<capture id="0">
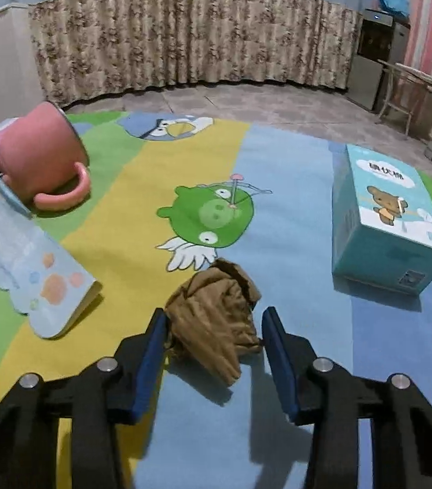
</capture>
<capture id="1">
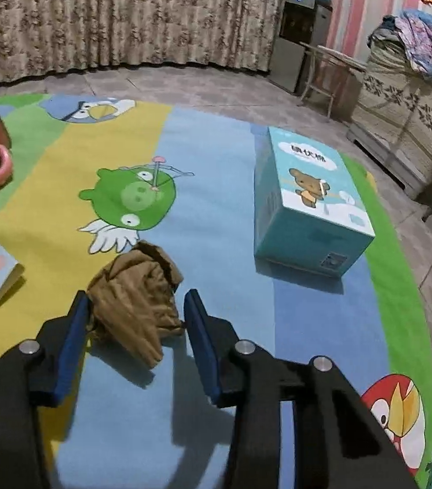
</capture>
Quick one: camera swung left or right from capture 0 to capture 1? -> right
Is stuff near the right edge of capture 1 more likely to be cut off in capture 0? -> yes
